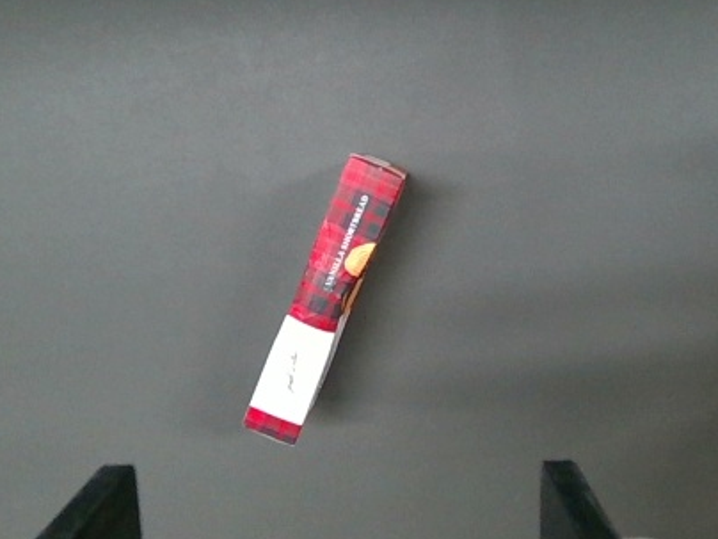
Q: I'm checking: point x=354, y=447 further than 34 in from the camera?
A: no
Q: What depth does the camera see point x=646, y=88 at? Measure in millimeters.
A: 514 mm
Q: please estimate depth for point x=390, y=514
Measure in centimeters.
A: 58.9 cm
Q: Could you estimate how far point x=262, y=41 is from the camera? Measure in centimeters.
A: 53.1 cm
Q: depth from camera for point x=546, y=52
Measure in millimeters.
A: 515 mm
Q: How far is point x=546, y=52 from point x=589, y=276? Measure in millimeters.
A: 177 mm
